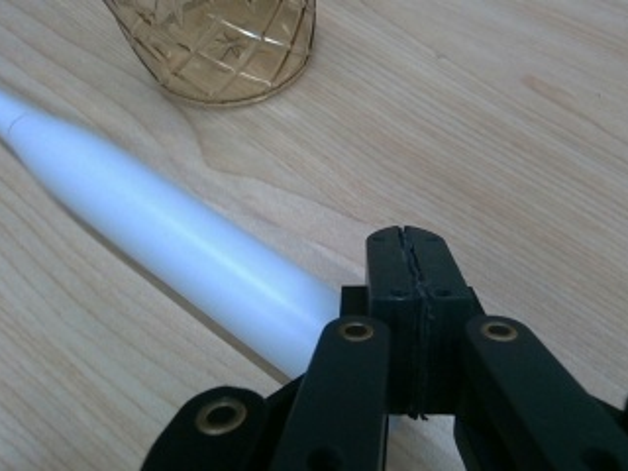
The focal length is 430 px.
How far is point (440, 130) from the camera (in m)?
0.159
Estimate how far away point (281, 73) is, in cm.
15.9
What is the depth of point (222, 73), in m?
0.148
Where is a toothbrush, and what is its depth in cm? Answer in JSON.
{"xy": [269, 303], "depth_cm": 9.9}
